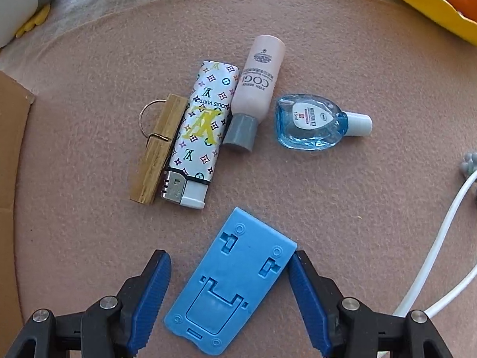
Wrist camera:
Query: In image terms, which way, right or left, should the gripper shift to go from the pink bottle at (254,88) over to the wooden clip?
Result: Left.
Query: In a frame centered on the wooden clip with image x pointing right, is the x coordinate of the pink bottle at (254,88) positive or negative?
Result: Positive.
